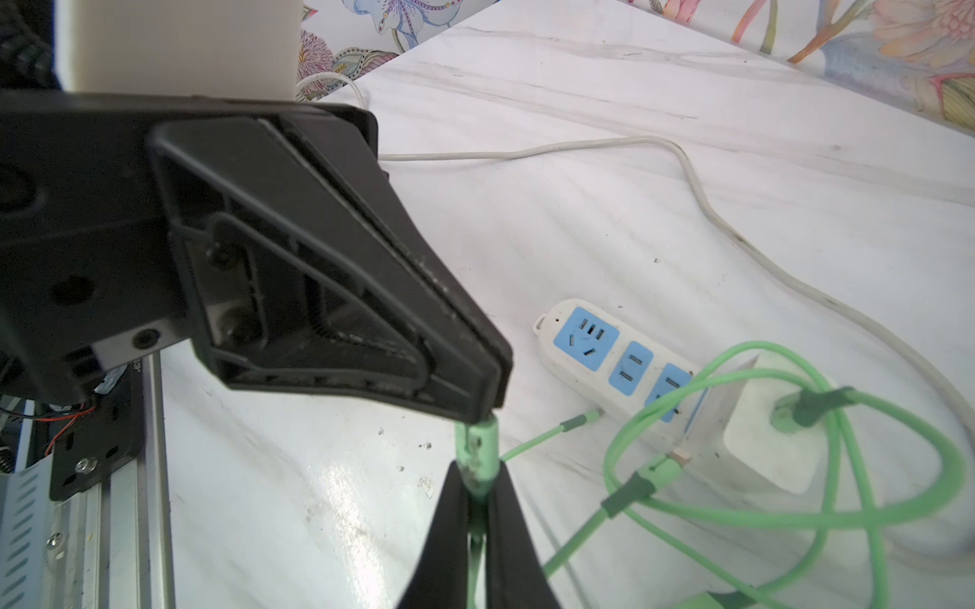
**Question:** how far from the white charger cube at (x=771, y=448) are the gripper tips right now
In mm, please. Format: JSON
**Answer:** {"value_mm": 131}

